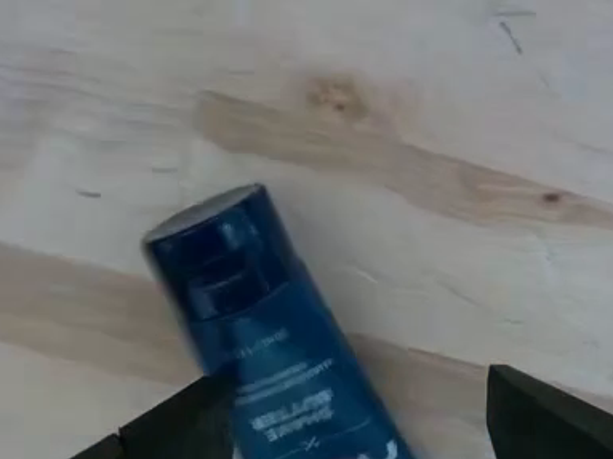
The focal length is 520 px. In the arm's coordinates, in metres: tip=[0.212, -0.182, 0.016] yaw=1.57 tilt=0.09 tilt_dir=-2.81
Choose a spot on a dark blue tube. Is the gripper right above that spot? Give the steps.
Dark blue tube: pixel (292, 407)
Spot straight below the gripper: (355, 364)
Gap right in the picture ~ -0.015 m
Gap up in the picture ~ -0.009 m
Picture right, in the arm's axes = (cos(yaw), sin(yaw)) = (cos(1.57), sin(1.57)) = (0.001, 1.000)
Picture up, in the arm's axes = (-sin(yaw), cos(yaw)) = (-1.000, 0.001)
Move = gap right * picture right + gap up * picture up = -0.015 * (0.001, 1.000) + (-0.009) * (-1.000, 0.001) = (0.009, -0.015) m
Goal = tip + move = (0.212, -0.182) + (0.009, -0.015) = (0.221, -0.197) m
Length of the move = sqrt(0.009**2 + (-0.015)**2) = 0.017 m
Lined up (within 0.02 m)? 0.017 < 0.02, so yes
